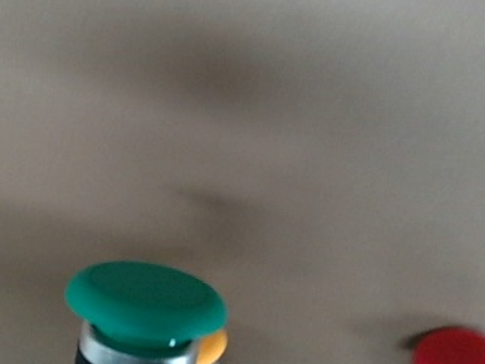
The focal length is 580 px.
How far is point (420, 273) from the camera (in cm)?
26.5
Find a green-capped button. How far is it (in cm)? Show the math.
Location: (146, 305)
Endpoints: (65, 293), (226, 318)
Apparent size = sqrt((226 - 65)^2 + (318 - 293)^2) = 163 px
Actual size ≈ 4.1 cm
Distance from the camera = focal length * actual size / apparent size = 580 * 4.1 / 163 = 14.6 cm
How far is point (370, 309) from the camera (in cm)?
27.4
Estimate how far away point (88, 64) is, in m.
0.25
